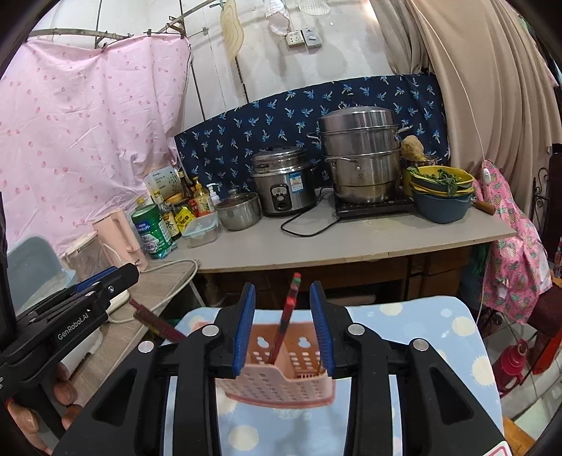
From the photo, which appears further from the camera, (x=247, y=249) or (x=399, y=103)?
(x=399, y=103)

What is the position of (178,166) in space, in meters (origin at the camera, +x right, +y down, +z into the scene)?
(-0.640, -0.426, 1.178)

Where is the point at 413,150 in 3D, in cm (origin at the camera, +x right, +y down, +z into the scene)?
(49.2, -32.1, 66.5)

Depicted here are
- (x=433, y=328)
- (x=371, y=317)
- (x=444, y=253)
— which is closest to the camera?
(x=433, y=328)

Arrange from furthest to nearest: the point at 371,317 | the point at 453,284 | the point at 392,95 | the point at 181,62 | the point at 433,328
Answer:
the point at 181,62 > the point at 392,95 > the point at 453,284 > the point at 371,317 > the point at 433,328

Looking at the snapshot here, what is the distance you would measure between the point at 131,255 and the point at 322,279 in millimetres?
668

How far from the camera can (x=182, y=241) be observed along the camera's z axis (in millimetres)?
899

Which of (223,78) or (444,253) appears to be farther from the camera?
(223,78)

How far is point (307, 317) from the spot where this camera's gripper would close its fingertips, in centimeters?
32.8

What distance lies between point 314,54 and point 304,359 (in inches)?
49.35

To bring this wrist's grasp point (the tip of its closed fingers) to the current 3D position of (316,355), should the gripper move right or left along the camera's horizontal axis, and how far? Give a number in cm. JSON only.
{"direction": "right", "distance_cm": 4.8}

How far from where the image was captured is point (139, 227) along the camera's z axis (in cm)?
71.5

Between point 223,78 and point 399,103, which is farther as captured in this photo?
point 223,78

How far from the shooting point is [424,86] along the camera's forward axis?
2.209ft

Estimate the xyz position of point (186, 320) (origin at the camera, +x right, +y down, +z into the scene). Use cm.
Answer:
(-24.9, 22.2, 49.6)

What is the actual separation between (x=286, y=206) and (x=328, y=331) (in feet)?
2.52

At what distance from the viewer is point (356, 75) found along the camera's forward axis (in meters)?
0.85

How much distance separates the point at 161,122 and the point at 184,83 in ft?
1.07

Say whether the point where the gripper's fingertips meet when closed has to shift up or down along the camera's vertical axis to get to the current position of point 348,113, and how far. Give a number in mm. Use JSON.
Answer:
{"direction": "up", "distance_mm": 408}

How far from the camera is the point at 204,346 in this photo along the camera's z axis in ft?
0.22

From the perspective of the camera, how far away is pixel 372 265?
651 mm

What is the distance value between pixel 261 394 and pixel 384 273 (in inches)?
22.26

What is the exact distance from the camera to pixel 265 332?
26.5cm

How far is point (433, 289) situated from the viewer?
2.192 ft

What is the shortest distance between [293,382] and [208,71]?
141.1 centimetres

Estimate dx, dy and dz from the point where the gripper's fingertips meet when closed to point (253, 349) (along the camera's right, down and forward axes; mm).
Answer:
(-45, 131, 157)

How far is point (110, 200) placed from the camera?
0.68 metres
